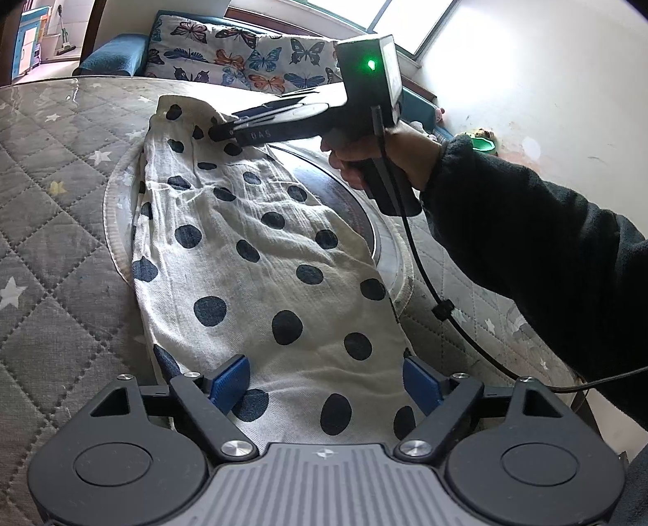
The distance between the lens and the spot at pixel (484,406) is 8.4 cm.
From the spot at pixel (467,58) to the spot at pixel (503,86) it is 53.8 cm.
As far as I can tell, the spot at pixel (106,185) is 20.2 cm from the camera.
From the viewpoint of this photo, the spot at pixel (191,87) is 42.3 cm away.
